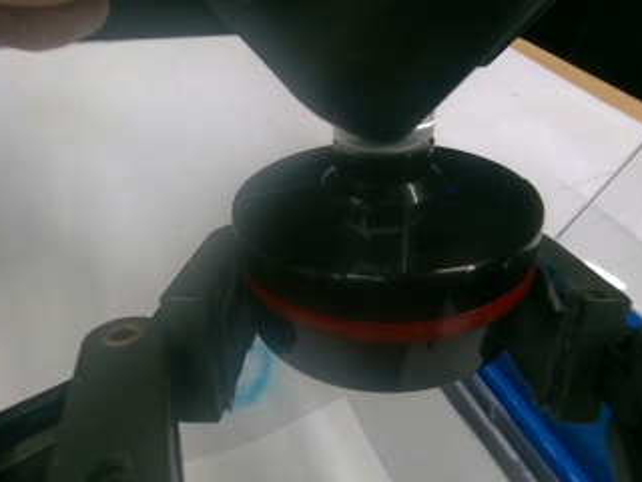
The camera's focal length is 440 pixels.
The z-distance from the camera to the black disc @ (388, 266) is 7 cm.
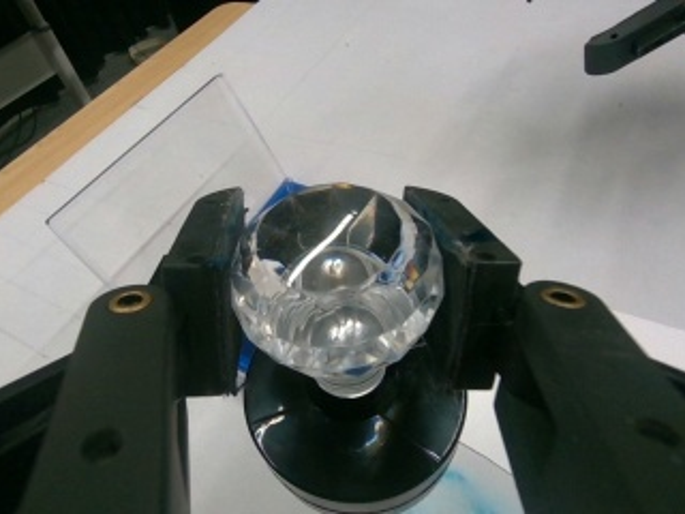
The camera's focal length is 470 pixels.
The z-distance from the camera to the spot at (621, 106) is 36 cm.
